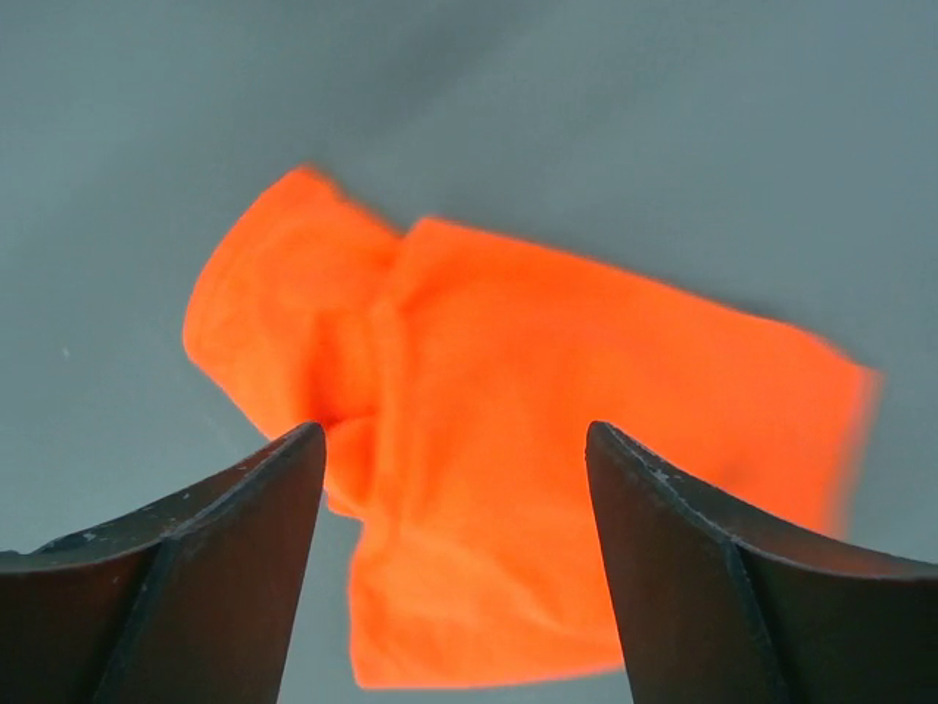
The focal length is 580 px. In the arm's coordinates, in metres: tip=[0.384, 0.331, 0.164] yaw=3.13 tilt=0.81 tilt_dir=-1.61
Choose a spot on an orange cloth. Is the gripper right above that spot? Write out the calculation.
Orange cloth: pixel (455, 352)
Spot straight below the gripper: (449, 383)
Gap right in the picture: about 0.003 m
Gap up in the picture: about 0.014 m
Picture right, in the arm's axes = (cos(yaw), sin(yaw)) = (cos(3.13), sin(3.13)) = (-1.000, 0.012)
Picture up, in the arm's axes = (-sin(yaw), cos(yaw)) = (-0.012, -1.000)
Move = gap right * picture right + gap up * picture up = 0.003 * (-1.000, 0.012) + 0.014 * (-0.012, -1.000) = (-0.003, -0.014) m
New position = tip + move = (0.384, 0.331) + (-0.003, -0.014) = (0.381, 0.317) m
Length of the move = sqrt((-0.003)^2 + (-0.014)^2) = 0.014 m
Lined up (within 0.02 m)? 0.014 < 0.02, so yes
